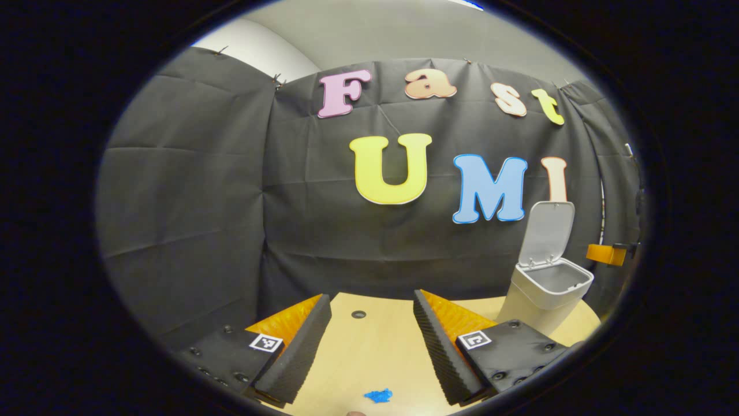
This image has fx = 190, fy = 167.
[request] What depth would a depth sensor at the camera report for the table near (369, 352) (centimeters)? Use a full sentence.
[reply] By my estimate, the table near (369, 352) is 41.0 cm from the camera.
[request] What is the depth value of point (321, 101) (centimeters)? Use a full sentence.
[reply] By my estimate, point (321, 101) is 77.3 cm from the camera.
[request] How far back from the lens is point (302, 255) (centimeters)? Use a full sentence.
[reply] The scene depth at point (302, 255) is 85.6 cm.
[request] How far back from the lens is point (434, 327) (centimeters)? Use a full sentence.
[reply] Relative to the camera, point (434, 327) sits at a depth of 8.8 cm.
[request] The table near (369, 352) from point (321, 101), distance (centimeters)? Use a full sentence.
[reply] From the table near (369, 352) to point (321, 101) it is 122.4 cm.
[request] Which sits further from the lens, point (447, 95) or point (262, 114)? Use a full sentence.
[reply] Depth comparison of point (262, 114) and point (447, 95): the farther is point (262, 114).
